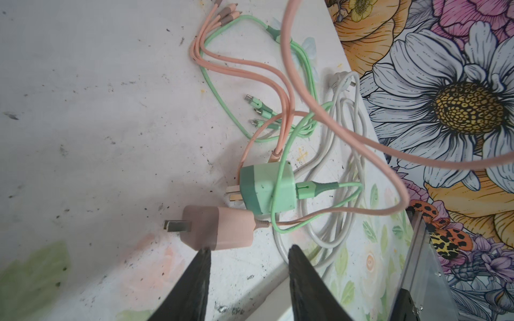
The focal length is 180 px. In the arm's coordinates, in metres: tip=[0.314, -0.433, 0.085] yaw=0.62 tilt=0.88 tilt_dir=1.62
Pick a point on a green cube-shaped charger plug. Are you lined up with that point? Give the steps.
Green cube-shaped charger plug: pixel (257, 176)
Spot straight below the gripper: (225, 245)
Error right in the picture ≈ 0.030 m
Error up in the picture ≈ 0.045 m
Picture right, in the arm's axes = (cos(yaw), sin(yaw)) = (cos(0.62), sin(0.62)) = (0.814, 0.581)
Picture up, in the arm's axes = (-sin(yaw), cos(yaw)) = (-0.581, 0.814)
Move = error right × picture right + error up × picture up = 0.030 × (0.814, 0.581) + 0.045 × (-0.581, 0.814) = (-0.002, 0.054) m
Goal = tip + move = (0.314, -0.433) + (-0.002, 0.054) = (0.312, -0.379) m
Length of the move = √((-0.002)² + 0.054²) = 0.054 m
Lined up (within 0.02 m)? 0.054 ≥ 0.02, so no
